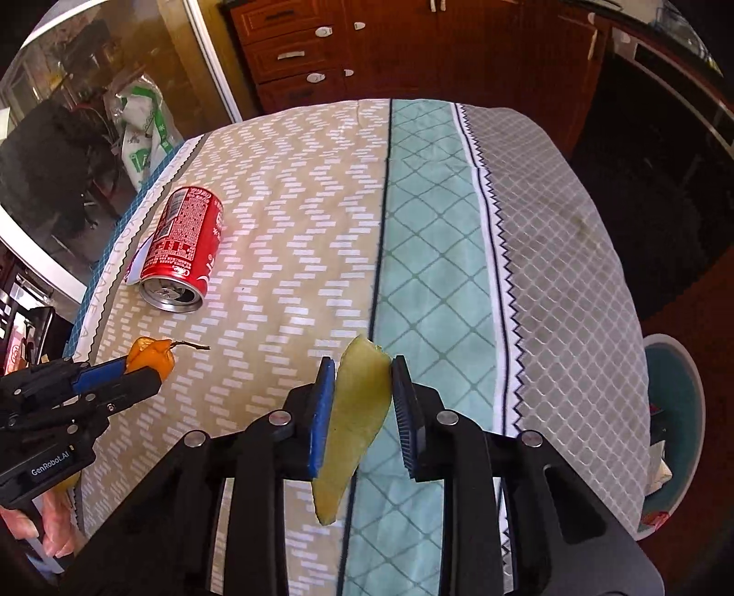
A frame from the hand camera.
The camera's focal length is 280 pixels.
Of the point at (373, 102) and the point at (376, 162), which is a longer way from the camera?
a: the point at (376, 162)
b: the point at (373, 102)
b

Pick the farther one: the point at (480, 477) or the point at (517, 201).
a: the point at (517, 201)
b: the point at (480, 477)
a

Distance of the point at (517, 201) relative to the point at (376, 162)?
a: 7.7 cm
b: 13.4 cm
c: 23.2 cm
b

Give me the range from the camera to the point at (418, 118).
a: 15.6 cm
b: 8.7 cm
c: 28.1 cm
c

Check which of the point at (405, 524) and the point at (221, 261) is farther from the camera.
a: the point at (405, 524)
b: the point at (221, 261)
b

